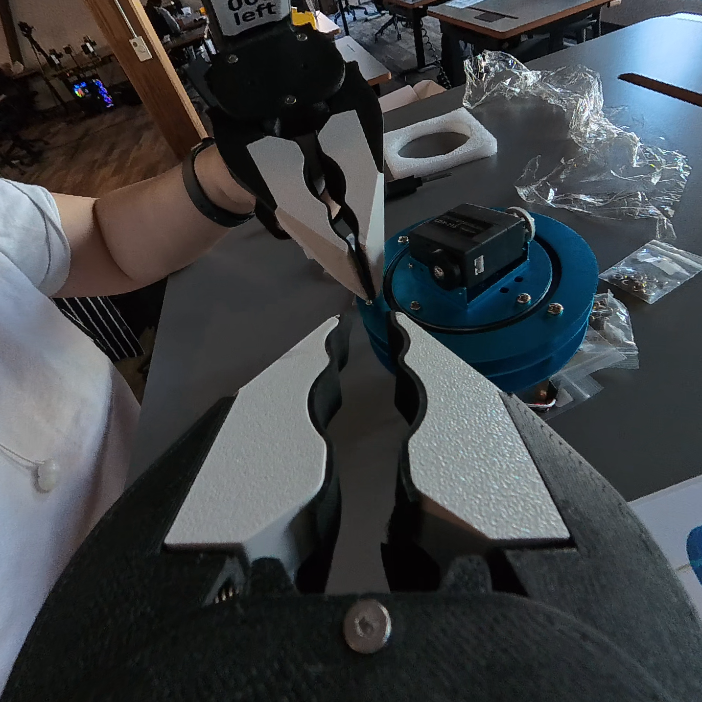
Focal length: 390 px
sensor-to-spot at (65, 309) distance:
62 inches.
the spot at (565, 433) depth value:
8 inches.
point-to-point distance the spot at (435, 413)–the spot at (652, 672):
2 inches.
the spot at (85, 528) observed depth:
11 inches.
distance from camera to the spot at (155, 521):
3 inches.
